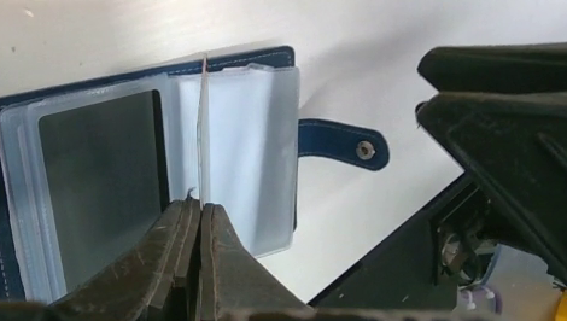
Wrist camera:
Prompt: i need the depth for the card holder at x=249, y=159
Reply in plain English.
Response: Close to 25.0 cm.

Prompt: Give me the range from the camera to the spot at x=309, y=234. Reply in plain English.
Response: About 32.8 cm from the camera.

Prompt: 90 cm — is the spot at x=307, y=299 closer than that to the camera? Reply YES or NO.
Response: YES.

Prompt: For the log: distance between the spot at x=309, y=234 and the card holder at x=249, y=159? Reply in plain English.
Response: Best guess: 9.6 cm.

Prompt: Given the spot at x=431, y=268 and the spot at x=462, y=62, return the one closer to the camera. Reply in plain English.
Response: Going with the spot at x=462, y=62.

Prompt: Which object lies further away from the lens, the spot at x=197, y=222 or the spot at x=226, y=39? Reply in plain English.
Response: The spot at x=226, y=39 lies farther out.

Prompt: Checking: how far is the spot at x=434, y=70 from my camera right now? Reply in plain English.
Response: The spot at x=434, y=70 sits about 23.3 cm away.

